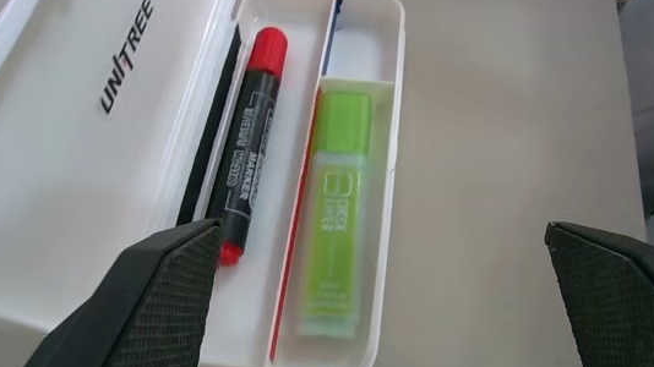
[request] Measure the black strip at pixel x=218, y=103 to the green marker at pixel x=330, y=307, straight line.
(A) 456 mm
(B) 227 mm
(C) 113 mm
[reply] C
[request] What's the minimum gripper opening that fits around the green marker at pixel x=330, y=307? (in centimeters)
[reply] 2.2 cm
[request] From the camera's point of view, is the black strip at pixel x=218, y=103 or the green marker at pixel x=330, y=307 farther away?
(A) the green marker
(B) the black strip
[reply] B
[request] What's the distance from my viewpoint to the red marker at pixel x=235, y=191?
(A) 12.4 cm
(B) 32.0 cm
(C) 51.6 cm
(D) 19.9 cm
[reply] D
